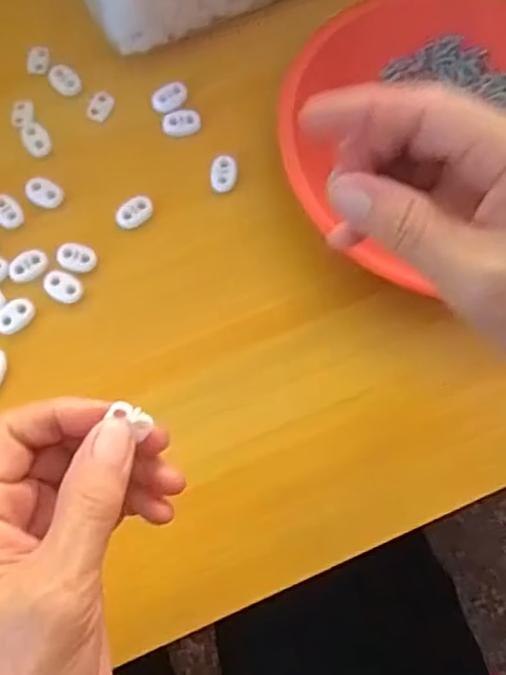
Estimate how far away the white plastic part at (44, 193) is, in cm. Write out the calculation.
Edges: (25, 193), (64, 193)
Real size ≈ 2.2 cm
Size in pixels = 64 − 25 = 39 px
Focal length ≈ 630 px
Depth = focal length × real size / size in pixels = 630 × 2.2 / 39 = 35.5 cm
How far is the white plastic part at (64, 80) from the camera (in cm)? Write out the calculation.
Edges: (48, 80), (81, 80)
Real size ≈ 2.0 cm
Size in pixels = 81 − 48 = 33 px
Depth = focal length × real size / size in pixels = 630 × 2.0 / 33 = 38.2 cm
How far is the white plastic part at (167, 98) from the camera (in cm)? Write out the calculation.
Edges: (152, 106), (187, 89)
Real size ≈ 2.4 cm
Size in pixels = √((187 − 152)² + (106 − 89)²) = 39 px
Depth = focal length × real size / size in pixels = 630 × 2.4 / 39 = 38.8 cm
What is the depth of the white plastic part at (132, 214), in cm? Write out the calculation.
Edges: (115, 212), (153, 212)
Real size ≈ 2.2 cm
Size in pixels = 153 − 115 = 38 px
Depth = focal length × real size / size in pixels = 630 × 2.2 / 38 = 36.5 cm
